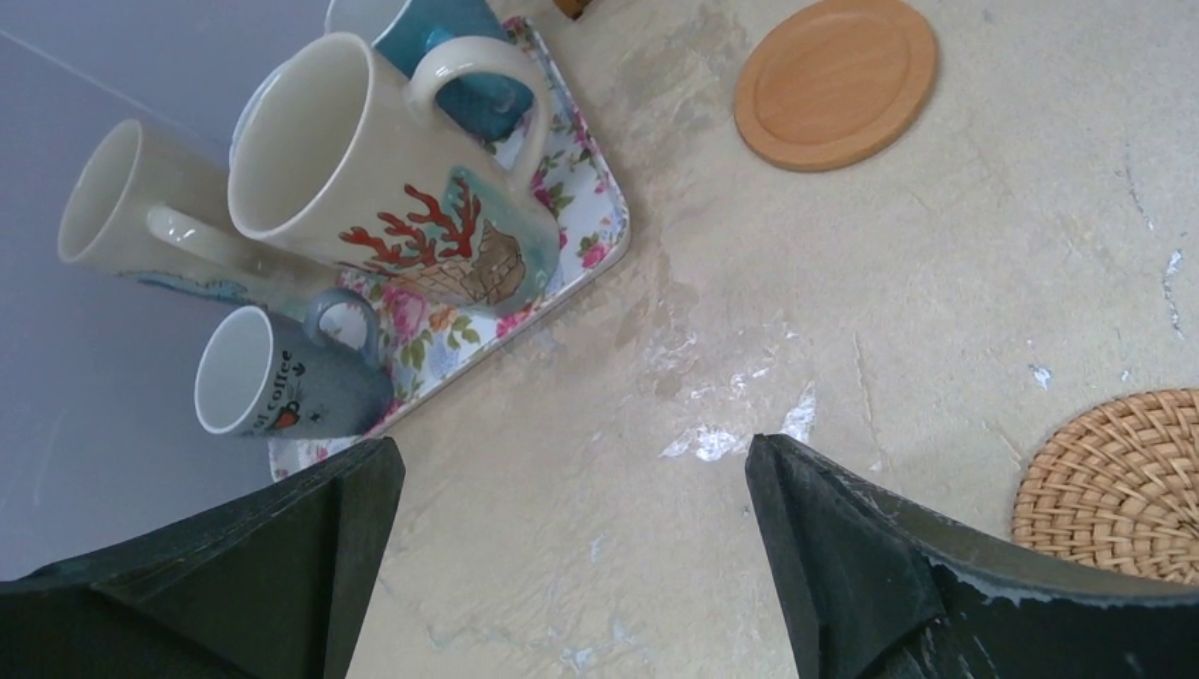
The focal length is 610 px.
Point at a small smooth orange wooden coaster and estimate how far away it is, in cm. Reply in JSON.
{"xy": [839, 74], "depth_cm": 27.8}
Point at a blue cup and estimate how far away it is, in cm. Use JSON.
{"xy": [485, 99], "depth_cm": 33.8}
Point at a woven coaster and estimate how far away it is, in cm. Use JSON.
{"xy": [1104, 515], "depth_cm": 18.8}
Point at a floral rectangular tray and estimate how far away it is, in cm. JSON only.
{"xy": [439, 338], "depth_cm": 37.0}
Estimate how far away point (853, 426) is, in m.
0.239
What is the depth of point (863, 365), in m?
0.243
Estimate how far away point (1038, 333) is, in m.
0.215
